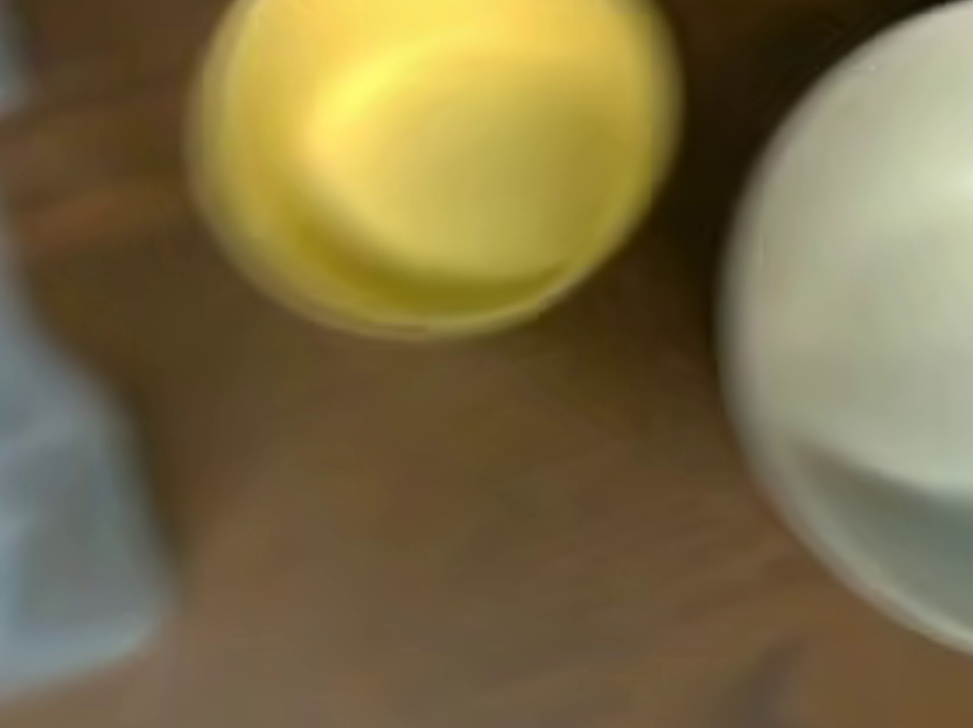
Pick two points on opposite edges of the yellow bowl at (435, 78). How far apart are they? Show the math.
Physical span ~ 12.5 cm
Edges: (194, 119), (673, 119)
Span in pixels = 673 - 194 = 479 px
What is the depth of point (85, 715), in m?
0.32
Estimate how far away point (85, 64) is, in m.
0.34
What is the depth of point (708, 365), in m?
0.33
